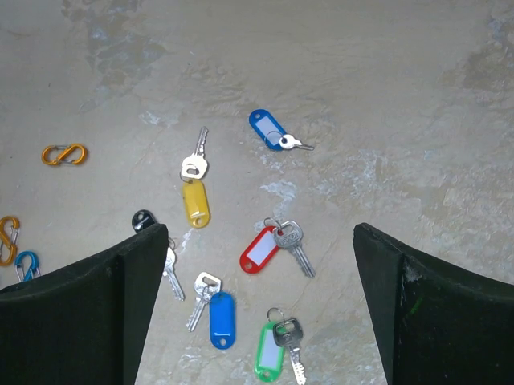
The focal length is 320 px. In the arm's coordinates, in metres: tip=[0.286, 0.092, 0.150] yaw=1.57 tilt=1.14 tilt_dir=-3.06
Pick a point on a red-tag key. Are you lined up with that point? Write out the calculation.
Red-tag key: pixel (261, 250)
Spot straight below the gripper: (288, 250)
Gap right in the image ≈ -0.024 m
Gap up in the image ≈ 0.000 m
Image right, in the arm's axes = (cos(yaw), sin(yaw)) = (cos(1.57), sin(1.57)) = (0.001, 1.000)
Image up, in the arm's axes = (-sin(yaw), cos(yaw)) = (-1.000, 0.001)
Move = gap right × image right + gap up × image up = -0.024 × (0.001, 1.000) + 0.000 × (-1.000, 0.001) = (0.000, -0.024) m
Target = tip + move = (0.286, 0.092) + (0.000, -0.024) = (0.286, 0.068) m
Distance to move = √(0.000² + (-0.024)²) = 0.024 m
Lined up (within 0.02 m)? 0.024 ≥ 0.02, so no
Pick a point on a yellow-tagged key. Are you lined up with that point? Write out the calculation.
Yellow-tagged key: pixel (193, 190)
Spot straight below the gripper: (288, 250)
Gap right in the image ≈ -0.089 m
Gap up in the image ≈ 0.058 m
Image right, in the arm's axes = (cos(yaw), sin(yaw)) = (cos(1.57), sin(1.57)) = (0.001, 1.000)
Image up, in the arm's axes = (-sin(yaw), cos(yaw)) = (-1.000, 0.001)
Move = gap right × image right + gap up × image up = -0.089 × (0.001, 1.000) + 0.058 × (-1.000, 0.001) = (-0.058, -0.089) m
Target = tip + move = (0.286, 0.092) + (-0.058, -0.089) = (0.228, 0.003) m
Distance to move = √((-0.058)² + (-0.089)²) = 0.106 m
Lined up (within 0.02 m)? 0.106 ≥ 0.02, so no
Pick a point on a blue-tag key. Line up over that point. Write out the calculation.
Blue-tag key: pixel (222, 309)
Spot straight below the gripper: (288, 250)
Gap right in the image ≈ -0.059 m
Gap up in the image ≈ -0.051 m
Image right, in the arm's axes = (cos(yaw), sin(yaw)) = (cos(1.57), sin(1.57)) = (0.001, 1.000)
Image up, in the arm's axes = (-sin(yaw), cos(yaw)) = (-1.000, 0.001)
Move = gap right × image right + gap up × image up = -0.059 × (0.001, 1.000) + (-0.051) × (-1.000, 0.001) = (0.051, -0.059) m
Target = tip + move = (0.286, 0.092) + (0.051, -0.059) = (0.337, 0.033) m
Distance to move = √(0.051² + (-0.059)²) = 0.078 m
Lined up to begin with (within 0.02 m)? 0.078 ≥ 0.02, so no
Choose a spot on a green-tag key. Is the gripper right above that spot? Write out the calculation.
Green-tag key: pixel (270, 354)
Spot straight below the gripper: (288, 250)
Gap right in the image ≈ -0.017 m
Gap up in the image ≈ -0.087 m
Image right, in the arm's axes = (cos(yaw), sin(yaw)) = (cos(1.57), sin(1.57)) = (0.001, 1.000)
Image up, in the arm's axes = (-sin(yaw), cos(yaw)) = (-1.000, 0.001)
Move = gap right × image right + gap up × image up = -0.017 × (0.001, 1.000) + (-0.087) × (-1.000, 0.001) = (0.087, -0.017) m
Target = tip + move = (0.286, 0.092) + (0.087, -0.017) = (0.373, 0.075) m
Distance to move = √(0.087² + (-0.017)²) = 0.089 m
Lined up (within 0.02 m)? 0.089 ≥ 0.02, so no
